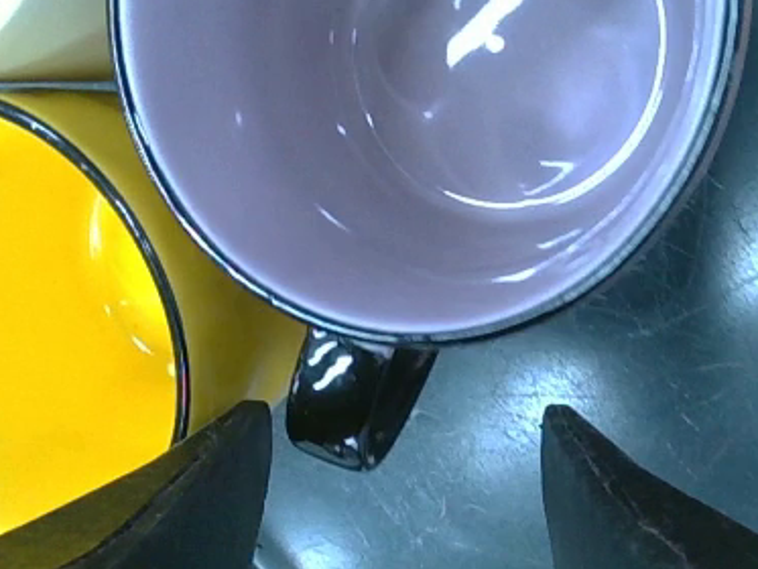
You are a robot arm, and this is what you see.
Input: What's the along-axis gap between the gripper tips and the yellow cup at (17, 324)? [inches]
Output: 1.5 in
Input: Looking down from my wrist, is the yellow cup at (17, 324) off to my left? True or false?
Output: True
